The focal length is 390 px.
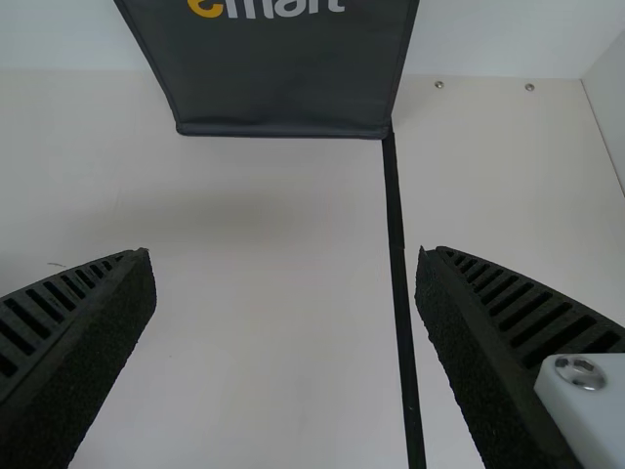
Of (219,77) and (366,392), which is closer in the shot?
(366,392)

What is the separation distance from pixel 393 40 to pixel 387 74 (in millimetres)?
46

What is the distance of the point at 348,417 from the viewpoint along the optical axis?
15.42 inches

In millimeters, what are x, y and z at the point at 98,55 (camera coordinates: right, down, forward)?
(-322, -268, 569)

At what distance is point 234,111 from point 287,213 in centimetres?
15.4

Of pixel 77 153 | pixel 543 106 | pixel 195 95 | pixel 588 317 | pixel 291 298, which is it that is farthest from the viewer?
pixel 543 106

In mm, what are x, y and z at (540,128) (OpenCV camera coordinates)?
(331, -154, 553)

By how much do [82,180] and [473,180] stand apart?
52.3 centimetres

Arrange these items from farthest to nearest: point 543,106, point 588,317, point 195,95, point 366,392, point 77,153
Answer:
point 543,106 > point 77,153 > point 195,95 > point 366,392 > point 588,317

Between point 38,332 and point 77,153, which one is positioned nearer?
point 38,332

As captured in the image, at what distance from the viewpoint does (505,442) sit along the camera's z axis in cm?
6.7

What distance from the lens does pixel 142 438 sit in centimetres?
38.2

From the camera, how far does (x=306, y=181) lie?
20.09 inches

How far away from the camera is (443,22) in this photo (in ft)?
1.688

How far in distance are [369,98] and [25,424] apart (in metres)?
0.482

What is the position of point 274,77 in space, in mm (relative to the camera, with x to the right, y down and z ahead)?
(-45, -185, 453)

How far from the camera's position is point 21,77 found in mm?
583

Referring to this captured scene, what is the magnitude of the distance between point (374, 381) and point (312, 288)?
0.400ft

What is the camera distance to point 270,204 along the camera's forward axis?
1.623 feet

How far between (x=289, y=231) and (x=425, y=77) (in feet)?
1.093

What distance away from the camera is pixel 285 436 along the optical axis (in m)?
0.384

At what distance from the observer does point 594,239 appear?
1.571 feet

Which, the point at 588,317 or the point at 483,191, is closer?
the point at 588,317
